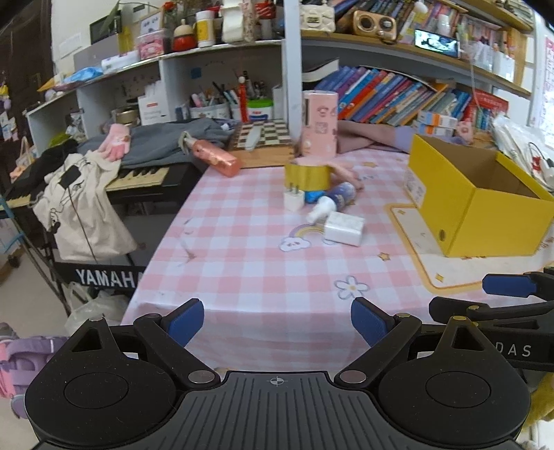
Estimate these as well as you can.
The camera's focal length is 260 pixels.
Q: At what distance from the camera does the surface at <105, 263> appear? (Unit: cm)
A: 84.7 cm.
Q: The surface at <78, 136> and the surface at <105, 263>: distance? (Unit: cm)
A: 55.1 cm.
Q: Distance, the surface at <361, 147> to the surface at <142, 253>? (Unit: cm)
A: 106.9 cm.
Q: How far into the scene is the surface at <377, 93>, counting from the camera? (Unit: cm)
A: 69.3 cm.
